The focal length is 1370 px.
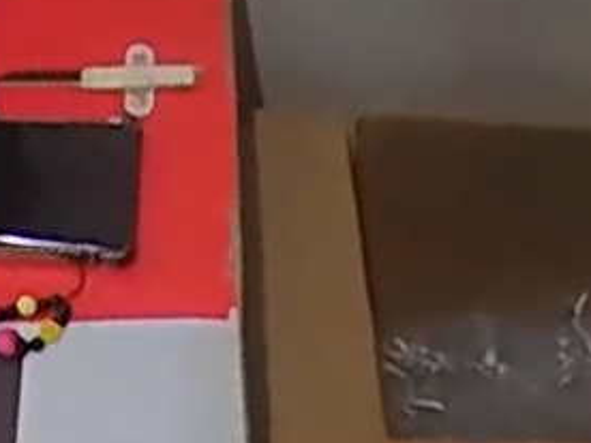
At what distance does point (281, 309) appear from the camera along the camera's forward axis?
27.44 inches

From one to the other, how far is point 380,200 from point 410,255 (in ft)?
0.19

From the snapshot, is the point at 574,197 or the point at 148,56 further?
the point at 574,197

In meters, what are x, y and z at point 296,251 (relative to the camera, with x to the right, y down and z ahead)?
(0.001, 0.015, 0.704)

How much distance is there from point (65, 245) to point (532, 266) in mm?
423

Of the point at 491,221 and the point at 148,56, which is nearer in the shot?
the point at 148,56

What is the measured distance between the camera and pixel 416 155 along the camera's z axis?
82.5 cm

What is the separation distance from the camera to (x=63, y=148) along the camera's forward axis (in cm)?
60.2

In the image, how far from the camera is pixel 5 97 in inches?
24.55

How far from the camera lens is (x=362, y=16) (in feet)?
3.07

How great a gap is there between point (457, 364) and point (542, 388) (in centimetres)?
6.4

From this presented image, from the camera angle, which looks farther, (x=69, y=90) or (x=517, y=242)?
(x=517, y=242)

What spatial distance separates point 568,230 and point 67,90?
0.38m

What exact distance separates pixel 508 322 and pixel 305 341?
0.949ft

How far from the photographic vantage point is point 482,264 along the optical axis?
2.974ft

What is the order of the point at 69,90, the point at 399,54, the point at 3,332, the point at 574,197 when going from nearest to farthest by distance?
the point at 3,332 → the point at 69,90 → the point at 574,197 → the point at 399,54

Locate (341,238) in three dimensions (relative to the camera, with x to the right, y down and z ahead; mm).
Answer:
(24, 9, 722)

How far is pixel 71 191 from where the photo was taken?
609 millimetres

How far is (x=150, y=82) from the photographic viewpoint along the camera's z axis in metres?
0.63

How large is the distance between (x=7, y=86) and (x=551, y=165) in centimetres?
35.3

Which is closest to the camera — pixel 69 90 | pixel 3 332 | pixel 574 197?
pixel 3 332

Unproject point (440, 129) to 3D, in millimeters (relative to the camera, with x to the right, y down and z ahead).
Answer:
(85, -54, 806)

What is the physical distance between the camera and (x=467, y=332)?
0.96m
